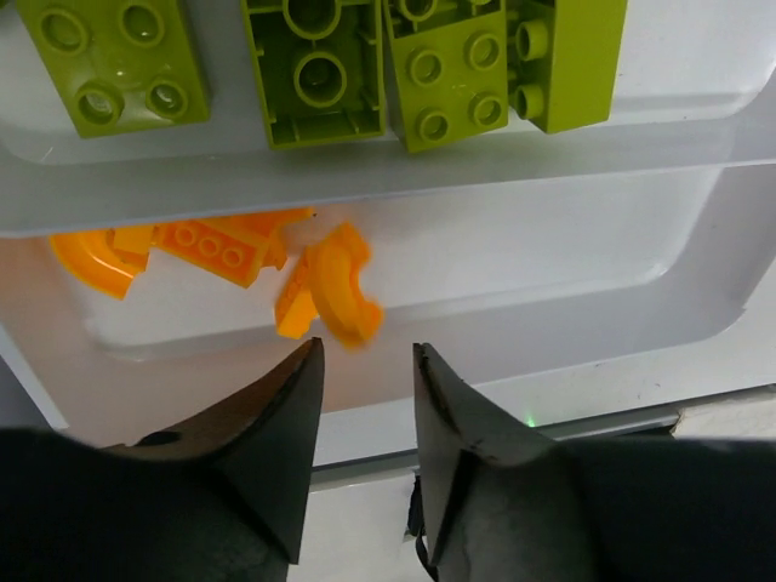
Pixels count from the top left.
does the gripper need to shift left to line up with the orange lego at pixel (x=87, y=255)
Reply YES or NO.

YES

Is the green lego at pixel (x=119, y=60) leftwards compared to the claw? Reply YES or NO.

YES

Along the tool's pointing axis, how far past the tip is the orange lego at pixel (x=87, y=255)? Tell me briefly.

Around 23 mm to go.

